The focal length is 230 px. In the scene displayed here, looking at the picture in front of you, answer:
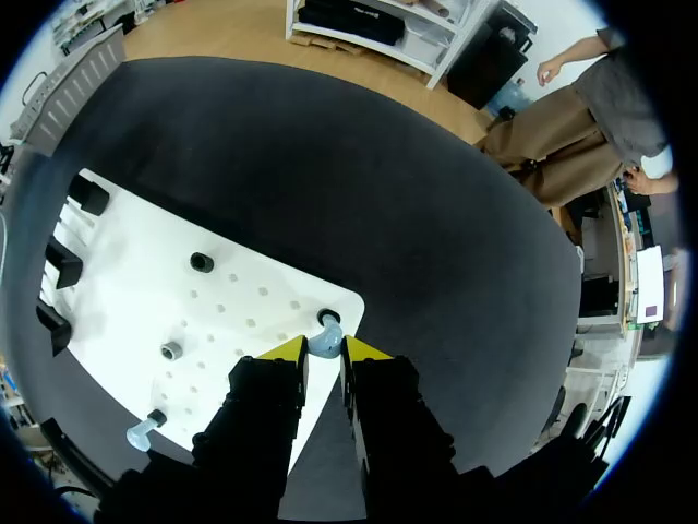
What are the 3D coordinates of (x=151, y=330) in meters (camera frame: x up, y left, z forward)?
(-0.050, 0.121, 0.111)

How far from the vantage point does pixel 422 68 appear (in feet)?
3.666

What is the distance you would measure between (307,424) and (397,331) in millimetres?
87

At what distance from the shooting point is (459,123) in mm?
1208

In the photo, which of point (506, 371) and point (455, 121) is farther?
point (455, 121)

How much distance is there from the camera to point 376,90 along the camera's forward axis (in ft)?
3.739

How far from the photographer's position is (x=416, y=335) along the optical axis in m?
0.147

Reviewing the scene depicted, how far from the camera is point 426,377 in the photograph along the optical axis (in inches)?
5.63

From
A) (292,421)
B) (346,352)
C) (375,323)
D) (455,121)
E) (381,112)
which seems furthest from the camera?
(455,121)

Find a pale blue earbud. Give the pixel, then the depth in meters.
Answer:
(323, 344), 0.098 meters

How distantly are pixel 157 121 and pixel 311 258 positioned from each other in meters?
0.197

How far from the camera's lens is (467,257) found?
0.543 ft

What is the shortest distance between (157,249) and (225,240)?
5.2 cm

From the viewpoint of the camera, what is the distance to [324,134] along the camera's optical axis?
163mm

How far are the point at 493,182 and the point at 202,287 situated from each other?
10.67 inches

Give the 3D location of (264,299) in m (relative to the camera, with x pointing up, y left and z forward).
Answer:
(-0.026, 0.041, 0.130)

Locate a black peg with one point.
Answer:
(321, 313)

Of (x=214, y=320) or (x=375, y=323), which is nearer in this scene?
(x=214, y=320)

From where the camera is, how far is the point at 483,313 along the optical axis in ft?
0.525
